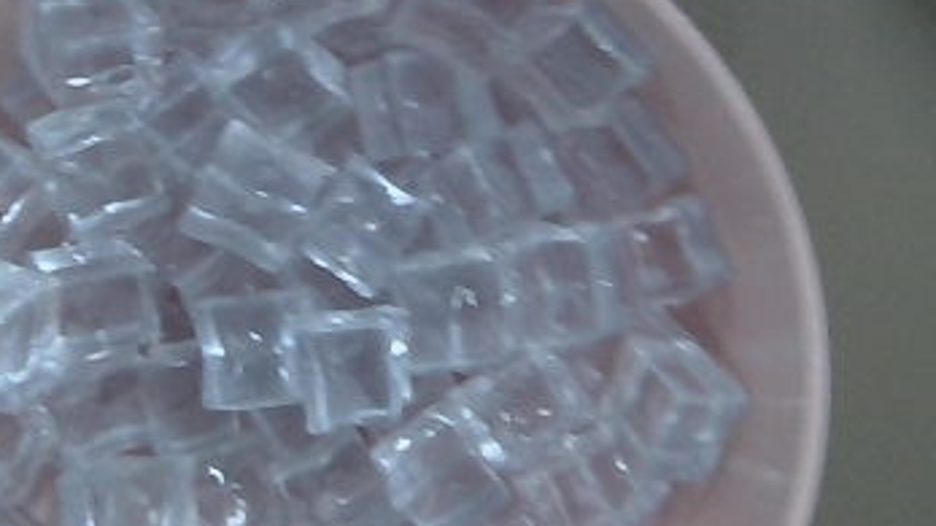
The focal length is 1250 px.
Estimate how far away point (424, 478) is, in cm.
27.2
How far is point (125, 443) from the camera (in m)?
0.274
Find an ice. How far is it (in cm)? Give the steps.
Pixel: (252, 198)
Endpoints: (229, 249), (279, 144)
Size in the image = sqrt((279 - 229)**2 + (249 - 144)**2) = 116 px
Actual size ~ 2.5 cm
Distance = focal length * actual size / size in the image = 1250 * 2.5 / 116 = 26.9 cm
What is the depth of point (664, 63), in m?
0.251
